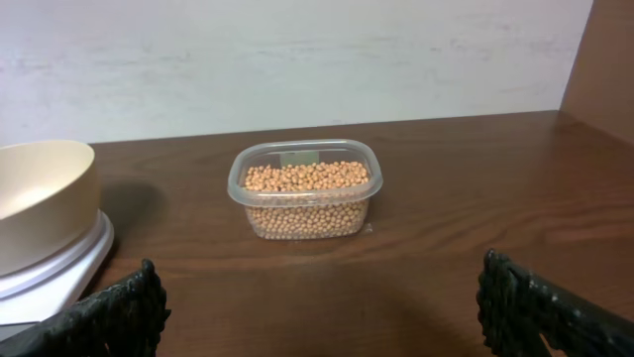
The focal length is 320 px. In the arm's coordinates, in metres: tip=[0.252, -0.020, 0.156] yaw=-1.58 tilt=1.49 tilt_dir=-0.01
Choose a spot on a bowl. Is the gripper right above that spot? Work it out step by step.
Bowl: at (50, 179)
Spot straight below the gripper: below the picture
Gap right in the picture ≈ -0.303 m
Gap up in the picture ≈ 0.244 m
Picture right, in the arm's axes = (cos(yaw), sin(yaw)) = (cos(-1.58), sin(-1.58)) = (-0.009, -1.000)
Picture up, in the arm's axes = (-sin(yaw), cos(yaw)) = (1.000, -0.009)
Move = gap right × picture right + gap up × picture up = -0.303 × (-0.009, -1.000) + 0.244 × (1.000, -0.009) = (0.247, 0.301) m
Target = tip + move = (0.252, -0.020) + (0.247, 0.301) = (0.499, 0.281) m
Length of the move = √(0.247² + 0.301²) = 0.389 m
Lined up (within 0.02 m)? 0.389 ≥ 0.02, so no
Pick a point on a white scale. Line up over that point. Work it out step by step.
White scale: at (41, 289)
Spot straight below the gripper: below the picture
Gap right in the picture ≈ -0.247 m
Gap up in the picture ≈ 0.130 m
Picture right, in the arm's axes = (cos(yaw), sin(yaw)) = (cos(-1.58), sin(-1.58)) = (-0.009, -1.000)
Picture up, in the arm's axes = (-sin(yaw), cos(yaw)) = (1.000, -0.009)
Move = gap right × picture right + gap up × picture up = -0.247 × (-0.009, -1.000) + 0.130 × (1.000, -0.009) = (0.132, 0.246) m
Target = tip + move = (0.252, -0.020) + (0.132, 0.246) = (0.384, 0.226) m
Length of the move = √(0.132² + 0.246²) = 0.279 m
Lined up already (within 0.02 m)? 0.279 ≥ 0.02, so no
